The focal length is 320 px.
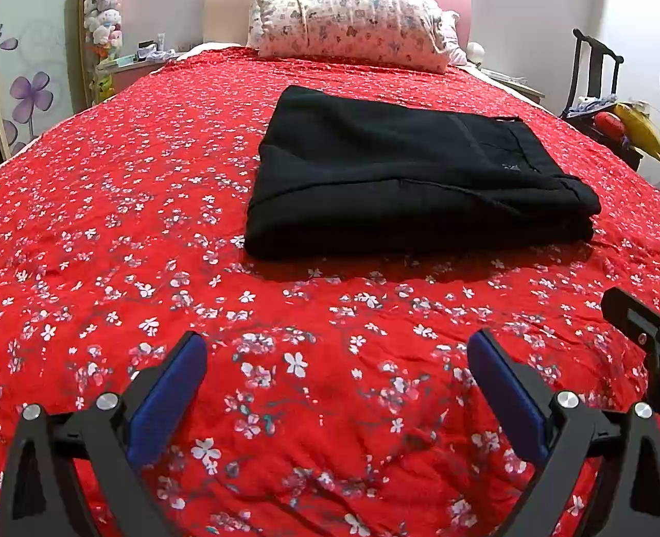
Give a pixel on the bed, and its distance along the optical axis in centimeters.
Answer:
(82, 270), 16.6 centimeters

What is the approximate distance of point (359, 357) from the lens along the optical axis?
0.122m

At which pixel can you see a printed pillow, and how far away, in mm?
(349,23), 816 mm

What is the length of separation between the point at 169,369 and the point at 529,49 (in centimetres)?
236.0

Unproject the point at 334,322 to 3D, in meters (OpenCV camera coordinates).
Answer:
(0.002, 0.024, 0.142)

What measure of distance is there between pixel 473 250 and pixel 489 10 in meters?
2.047

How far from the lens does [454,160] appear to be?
24.6 centimetres

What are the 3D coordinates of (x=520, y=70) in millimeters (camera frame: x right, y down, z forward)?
(1235, -1261, 1488)

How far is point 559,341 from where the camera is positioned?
0.421 feet

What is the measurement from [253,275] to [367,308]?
68 mm

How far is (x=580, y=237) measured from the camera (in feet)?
0.735

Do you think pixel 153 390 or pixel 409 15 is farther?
pixel 409 15

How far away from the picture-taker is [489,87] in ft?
3.137

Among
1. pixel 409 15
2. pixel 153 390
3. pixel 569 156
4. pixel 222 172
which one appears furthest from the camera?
pixel 409 15

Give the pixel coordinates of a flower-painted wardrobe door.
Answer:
(25, 80)

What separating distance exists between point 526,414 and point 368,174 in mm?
166

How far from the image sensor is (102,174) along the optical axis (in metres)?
0.274

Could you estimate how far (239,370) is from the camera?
4.48 inches

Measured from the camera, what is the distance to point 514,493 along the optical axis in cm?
8.0
